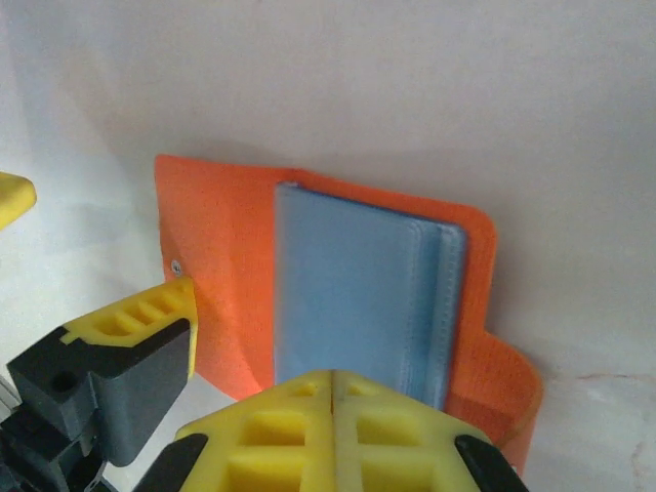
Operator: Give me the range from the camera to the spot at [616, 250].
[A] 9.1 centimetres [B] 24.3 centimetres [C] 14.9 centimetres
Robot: [A]
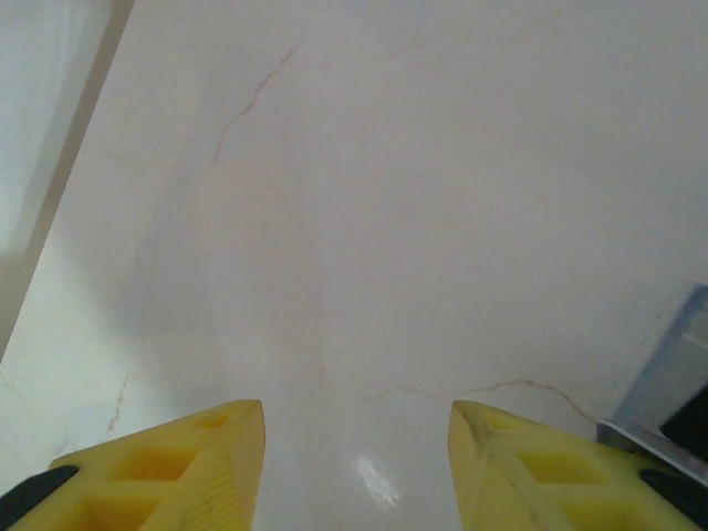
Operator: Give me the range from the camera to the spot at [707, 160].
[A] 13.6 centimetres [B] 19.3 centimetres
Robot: [A]
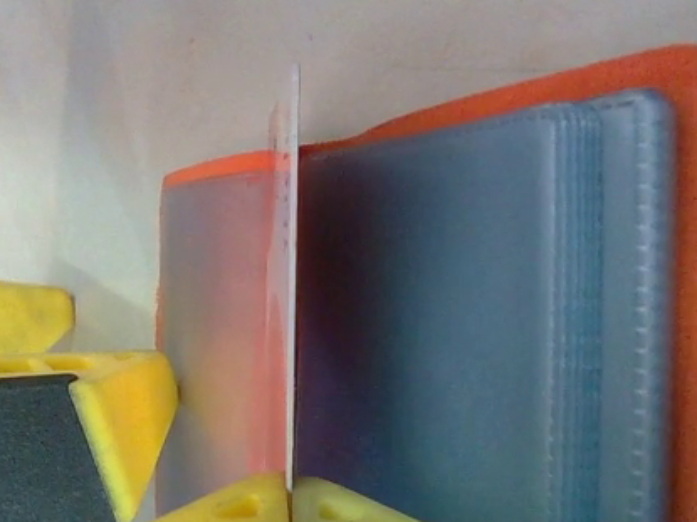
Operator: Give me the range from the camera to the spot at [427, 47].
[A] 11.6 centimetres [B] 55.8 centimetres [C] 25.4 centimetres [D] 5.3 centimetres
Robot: [A]
